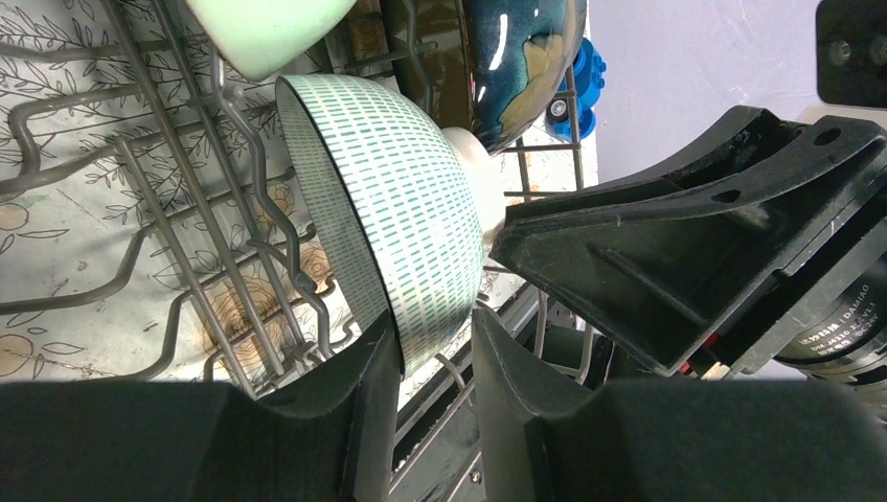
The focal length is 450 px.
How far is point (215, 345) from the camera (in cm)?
18.9
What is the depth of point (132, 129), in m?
0.16
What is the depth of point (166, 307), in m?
0.17
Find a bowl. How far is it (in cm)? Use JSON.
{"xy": [380, 173], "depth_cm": 12.5}
